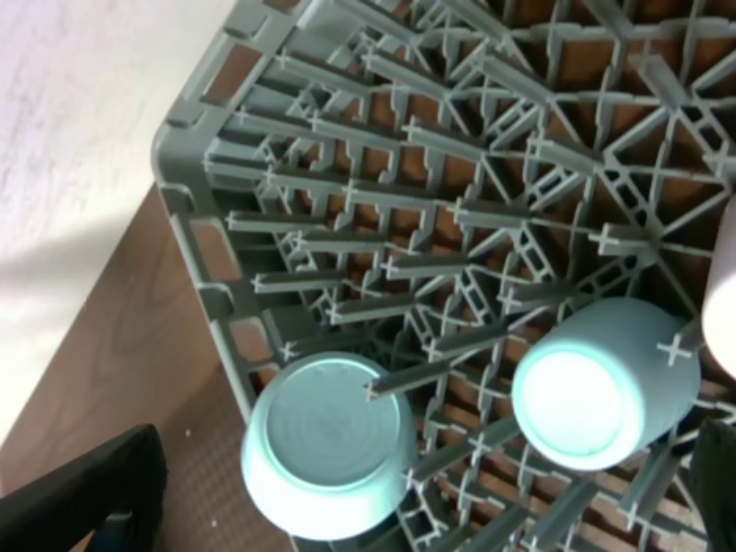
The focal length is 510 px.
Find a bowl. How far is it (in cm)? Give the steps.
Pixel: (325, 447)
Edges: (242, 447), (415, 447)
Span in the image = 415 - 242 = 173 px
Physical span: about 10.5 cm
Depth = focal length * physical span / span in the image = 510 * 10.5 / 173 = 31.0 cm
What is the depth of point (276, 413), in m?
0.310
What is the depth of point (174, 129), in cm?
40.6
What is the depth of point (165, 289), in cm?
59.9
